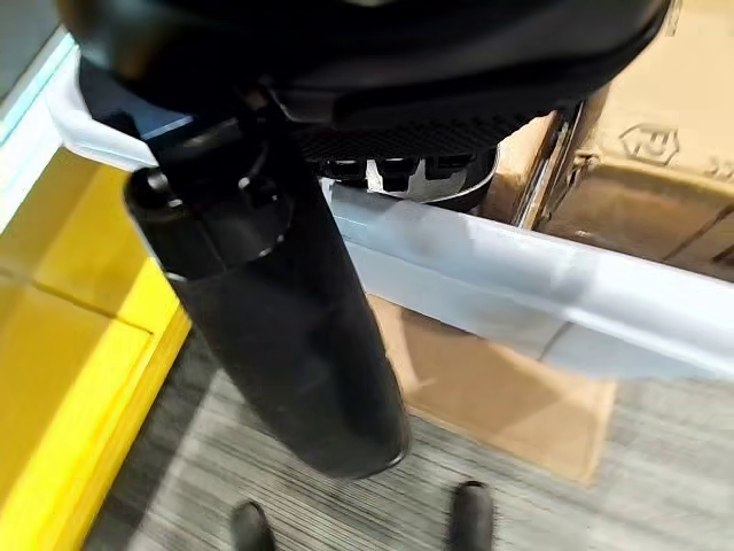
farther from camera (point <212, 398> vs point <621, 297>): Point <212, 398>
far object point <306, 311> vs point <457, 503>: Point <457, 503>
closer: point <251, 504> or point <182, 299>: Point <182, 299>
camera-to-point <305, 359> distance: 2.7 inches
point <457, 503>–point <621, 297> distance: 22.0 inches
